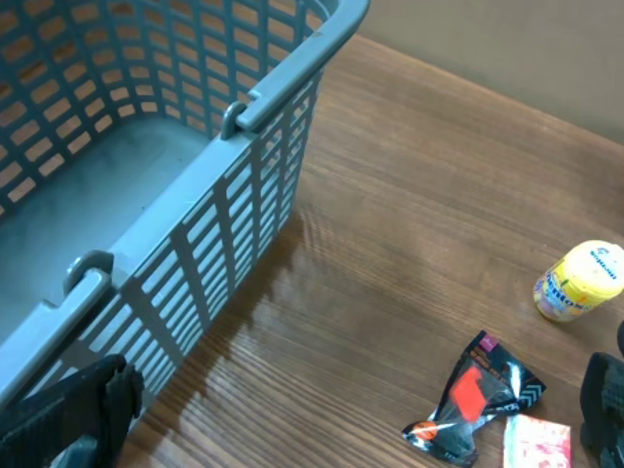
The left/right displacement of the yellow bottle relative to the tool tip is 217 millimeters right.
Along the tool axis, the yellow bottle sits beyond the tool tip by 286 millimeters.
